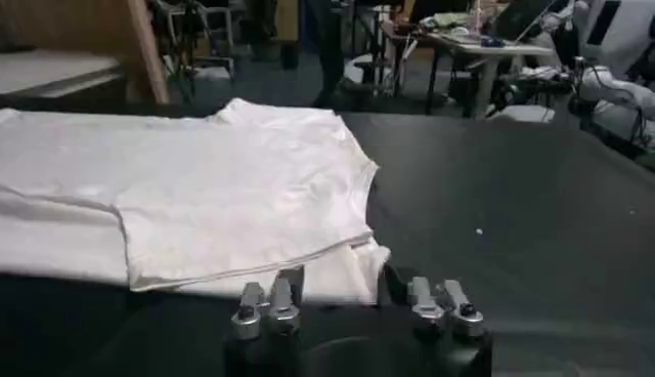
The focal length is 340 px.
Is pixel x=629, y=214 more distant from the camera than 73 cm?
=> Nope.
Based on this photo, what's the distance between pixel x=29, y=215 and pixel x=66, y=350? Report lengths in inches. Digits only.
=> 6.9
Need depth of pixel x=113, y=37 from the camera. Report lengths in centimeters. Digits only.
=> 135.9
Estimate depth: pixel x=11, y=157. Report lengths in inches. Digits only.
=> 16.0
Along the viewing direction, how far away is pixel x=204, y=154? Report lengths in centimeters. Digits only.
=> 42.7
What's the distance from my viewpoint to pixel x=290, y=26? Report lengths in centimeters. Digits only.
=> 639.3
